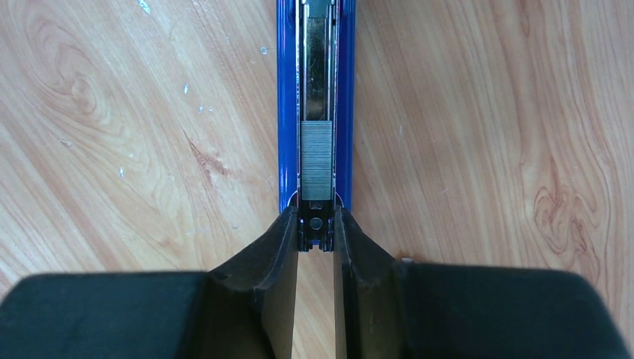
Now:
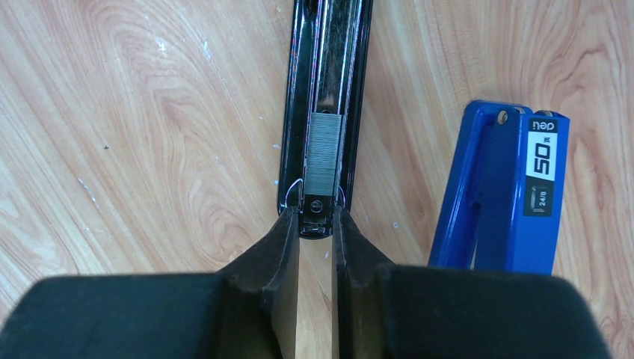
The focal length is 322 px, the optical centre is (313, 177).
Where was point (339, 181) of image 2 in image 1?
moved
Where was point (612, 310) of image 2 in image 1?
[549, 178]
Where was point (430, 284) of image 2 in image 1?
on the gripper
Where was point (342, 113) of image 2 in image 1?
moved
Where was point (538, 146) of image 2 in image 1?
out of view
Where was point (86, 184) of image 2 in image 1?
out of view
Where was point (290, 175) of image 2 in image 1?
moved
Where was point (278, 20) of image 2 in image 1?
out of view
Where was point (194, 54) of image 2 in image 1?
out of view
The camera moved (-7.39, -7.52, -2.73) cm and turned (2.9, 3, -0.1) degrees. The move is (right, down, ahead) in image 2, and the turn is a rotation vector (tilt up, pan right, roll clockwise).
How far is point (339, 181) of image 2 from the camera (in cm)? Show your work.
Same point in image 1: it moved, so can't triangulate
Depth by eye ≈ 13.7 cm
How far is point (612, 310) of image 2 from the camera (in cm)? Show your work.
Same point in image 1: (549, 178)
Lens distortion: small
Without the rotation = (549, 178) rotated by (-2.9, -3, 0.1) degrees = (524, 194)
Parallax in y = 194 − 310 = -116 px
Pixels from centre = 194 − 177 = 17 px
Depth = (focal length × move down − pixels from centre × move ahead) / parallax = (322 × (-7.52) − 17 × (-2.73)) / (-116) = (-2421.44 − (-46.41)) / (-116) = -2375.03 / (-116) = 20.5 cm
